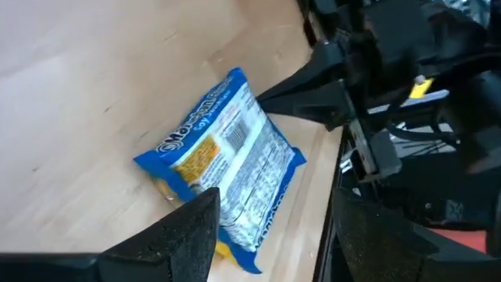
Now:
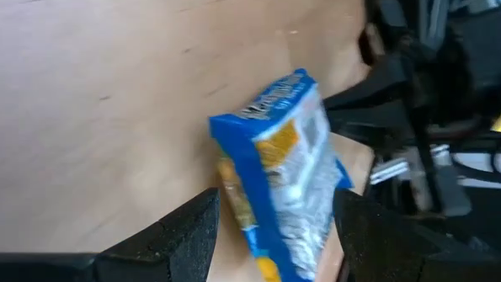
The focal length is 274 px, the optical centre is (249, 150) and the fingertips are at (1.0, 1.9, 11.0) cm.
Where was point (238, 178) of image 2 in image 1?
[174, 192]
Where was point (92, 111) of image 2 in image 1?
[26, 182]
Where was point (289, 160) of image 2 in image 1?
[207, 171]
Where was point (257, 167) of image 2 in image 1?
[183, 183]
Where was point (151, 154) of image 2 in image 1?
[88, 202]
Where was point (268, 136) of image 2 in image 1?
[183, 161]
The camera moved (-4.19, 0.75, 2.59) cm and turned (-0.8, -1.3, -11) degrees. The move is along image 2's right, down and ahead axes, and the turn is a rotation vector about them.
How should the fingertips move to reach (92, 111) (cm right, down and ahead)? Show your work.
In image 1: (26, 182)
Lens distortion: small
Without the rotation = (26, 182) rotated by (0.8, 1.3, 11) degrees = (35, 136)
Disparity in x = 35 - 92 = -57 px
Pixels from centre = 35 - 249 = -214 px
Depth = (focal length × move right - pixels from centre × move ahead) / disparity = (274 × (-4.19) - (-214) × 2.59) / (-57) = (-1148.06 - (-554.26)) / (-57) = -593.8 / (-57) = 10.4 cm
Right of the camera = (x - centre x) × depth / focal length = (92 - 249) × 10.4 / 274 = -6.0 cm
Down from the camera = (y - centre y) × depth / focal length = (111 - 150) × 10.4 / 274 = -1.5 cm
From the fingertips = (right, down, depth) - fingertips = (-6.0, -1.5, 10.4) - (1.0, 1.9, 11.0) = (-7.0, -3.4, -0.6) cm
Would the fingertips close on that exact spot? no
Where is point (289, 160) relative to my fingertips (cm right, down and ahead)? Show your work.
In image 1: (207, 171)
Lens distortion: small
Without the rotation = (207, 171) rotated by (0.8, 1.3, 11) degrees = (210, 159)
Disparity in x = 210 - 289 = -79 px
Pixels from centre = 210 - 249 = -39 px
Depth = (focal length × move right - pixels from centre × move ahead) / disparity = (274 × (-4.19) - (-39) × 2.59) / (-79) = (-1148.06 - (-101.01)) / (-79) = -1047.05 / (-79) = 13.3 cm
Right of the camera = (x - centre x) × depth / focal length = (289 - 249) × 13.3 / 274 = 1.9 cm
Down from the camera = (y - centre y) × depth / focal length = (160 - 150) × 13.3 / 274 = 0.5 cm
From the fingertips = (right, down, depth) - fingertips = (1.9, 0.5, 13.3) - (1.0, 1.9, 11.0) = (0.9, -1.4, 2.3) cm
Would the fingertips close on that exact spot? no
